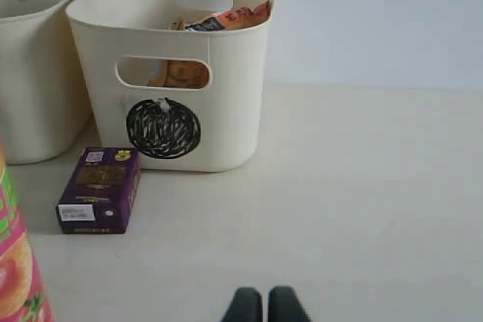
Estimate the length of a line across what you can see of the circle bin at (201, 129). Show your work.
Real span ≈ 15.4 cm
Opposite edges: (84, 73), (263, 73)
Apparent span = 263 - 84 = 179 px
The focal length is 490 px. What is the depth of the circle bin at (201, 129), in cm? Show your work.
Distance = focal length × real span / apparent span = 490 × 15.4 / 179 = 42.2 cm
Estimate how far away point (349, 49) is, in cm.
63.1
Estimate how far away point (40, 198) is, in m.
0.434
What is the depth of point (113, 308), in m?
0.336
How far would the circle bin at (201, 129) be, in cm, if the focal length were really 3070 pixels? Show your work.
Distance = focal length × real span / apparent span = 3070 × 15.4 / 179 = 264.1 cm
